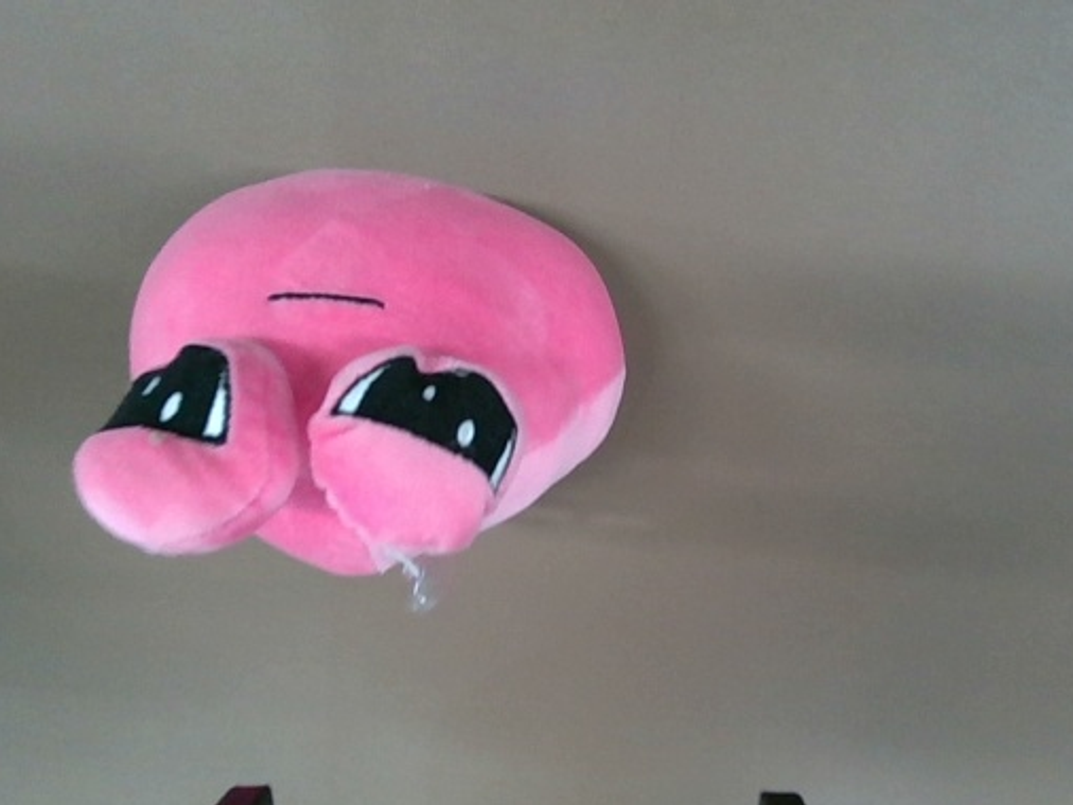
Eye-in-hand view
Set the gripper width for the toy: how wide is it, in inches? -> 7.0 in
